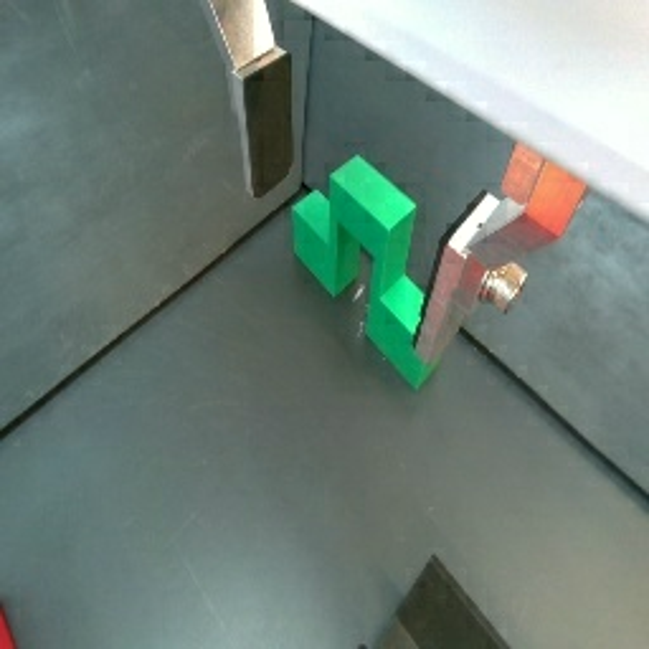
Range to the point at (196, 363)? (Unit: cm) 34.3 centimeters
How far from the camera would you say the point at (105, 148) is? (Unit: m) 0.332 meters
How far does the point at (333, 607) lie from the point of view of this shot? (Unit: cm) 25.8 centimeters
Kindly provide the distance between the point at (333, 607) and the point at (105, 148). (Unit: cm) 32.3 centimeters
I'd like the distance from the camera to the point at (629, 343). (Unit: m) 0.289 meters
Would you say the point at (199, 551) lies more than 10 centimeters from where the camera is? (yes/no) Yes
